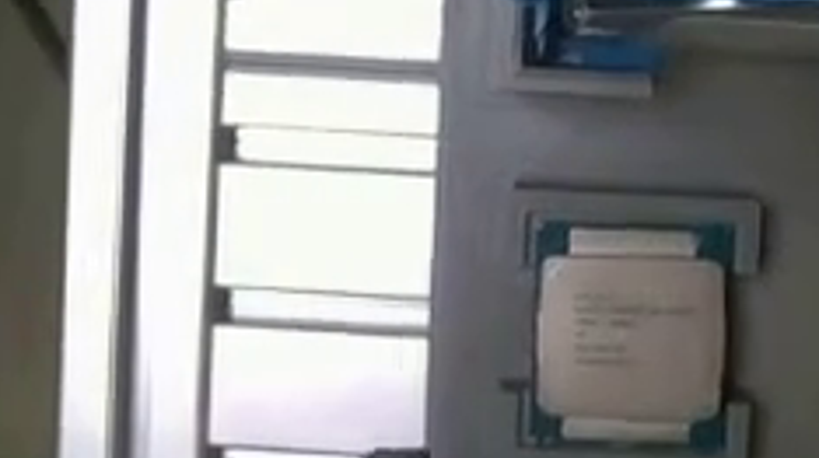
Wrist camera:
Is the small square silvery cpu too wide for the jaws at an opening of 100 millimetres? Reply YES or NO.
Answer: NO
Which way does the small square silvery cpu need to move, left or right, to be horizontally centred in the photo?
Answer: left
